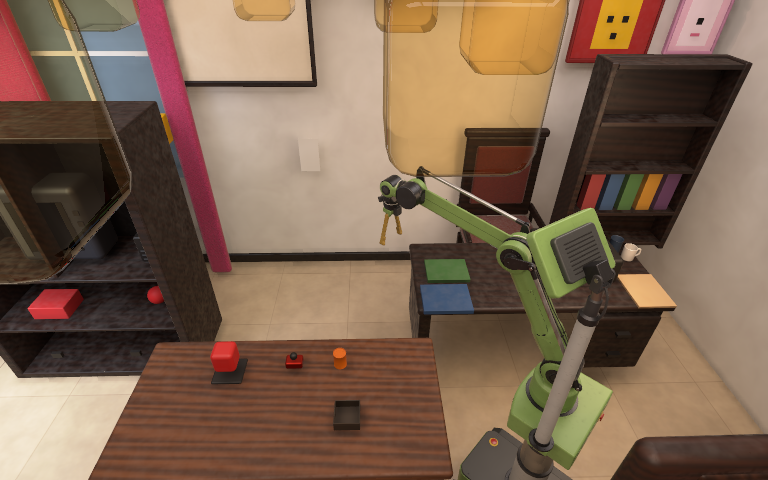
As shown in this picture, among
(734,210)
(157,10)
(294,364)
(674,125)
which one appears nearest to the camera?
(294,364)

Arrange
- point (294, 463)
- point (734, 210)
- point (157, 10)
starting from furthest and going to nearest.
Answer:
point (734, 210) → point (157, 10) → point (294, 463)

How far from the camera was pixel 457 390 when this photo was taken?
9.421ft

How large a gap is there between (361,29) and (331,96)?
0.499 metres

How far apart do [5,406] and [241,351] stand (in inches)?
74.76

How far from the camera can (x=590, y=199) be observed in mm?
2734

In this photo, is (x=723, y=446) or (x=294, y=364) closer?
(x=723, y=446)

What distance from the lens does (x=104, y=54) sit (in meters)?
2.828

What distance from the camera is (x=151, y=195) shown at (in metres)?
2.291

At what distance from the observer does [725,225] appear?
9.563ft

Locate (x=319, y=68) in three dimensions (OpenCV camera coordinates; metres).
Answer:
(-0.451, -1.199, 2.997)

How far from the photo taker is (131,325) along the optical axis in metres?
2.687

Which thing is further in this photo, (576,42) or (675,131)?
(576,42)

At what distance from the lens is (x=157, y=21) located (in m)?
2.624

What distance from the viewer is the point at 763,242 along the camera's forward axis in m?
2.634

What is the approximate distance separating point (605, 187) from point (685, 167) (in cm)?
47.5

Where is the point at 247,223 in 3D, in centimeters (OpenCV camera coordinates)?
(-118.8, -14.4, 373.3)

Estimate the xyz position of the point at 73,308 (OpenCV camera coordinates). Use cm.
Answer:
(-200.0, 44.1, 276.2)

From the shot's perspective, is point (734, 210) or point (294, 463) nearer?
point (294, 463)

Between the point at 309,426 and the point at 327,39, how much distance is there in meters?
2.396

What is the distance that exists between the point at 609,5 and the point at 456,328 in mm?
2417

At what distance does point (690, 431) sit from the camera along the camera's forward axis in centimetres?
265.1

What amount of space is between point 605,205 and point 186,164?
2.945m
